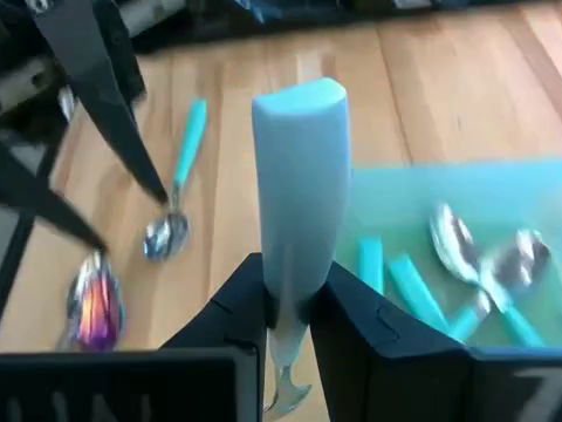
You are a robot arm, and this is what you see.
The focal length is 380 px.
(1) How far into the scene is the pale blue handle at (x=289, y=307), counting from the camera? (Unit: m) Answer in a sentence.
Solution: The pale blue handle at (x=289, y=307) sits 0.088 meters from the camera.
(2) What's the straight distance from the pale blue handle at (x=289, y=307) over to the spot at (x=497, y=246)? (Unit: m) Answer in a sentence.
Solution: As the crow flies, the pale blue handle at (x=289, y=307) to the spot at (x=497, y=246) is 0.272 meters.
(3) What's the spatial distance between the spot at (x=521, y=219) and the silver spoon at (x=168, y=232)? (Unit: m) Answer in a sentence.
Solution: The silver spoon at (x=168, y=232) lies at a distance from the spot at (x=521, y=219) of about 0.298 meters.
(4) Could you tell me how far apart the spot at (x=210, y=128) and the spot at (x=426, y=280) really are? (Unit: m) Reply in plain English.
Solution: Straight-line distance, the spot at (x=210, y=128) to the spot at (x=426, y=280): 0.261 meters.
(5) What distance separates the silver spoon at (x=168, y=232) from the camera? (Unit: m) Answer in a sentence.
Solution: Relative to the camera, the silver spoon at (x=168, y=232) sits at a depth of 0.340 meters.
(6) The spot at (x=351, y=266) is how far from the camera? (Unit: m) Answer in a sentence.
Solution: The spot at (x=351, y=266) appears at a camera distance of 0.311 meters.
(7) Find out if the spot at (x=521, y=219) is farther than 0.2 meters from the camera
Reply YES or NO.
Solution: YES.
